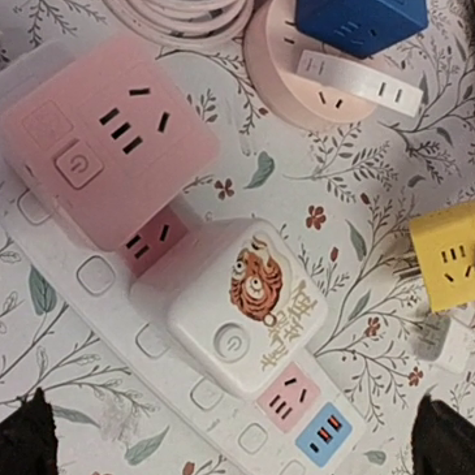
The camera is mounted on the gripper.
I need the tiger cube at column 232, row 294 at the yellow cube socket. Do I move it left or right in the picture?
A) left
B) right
B) right
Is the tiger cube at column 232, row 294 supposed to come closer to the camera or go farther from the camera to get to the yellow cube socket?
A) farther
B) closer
A) farther
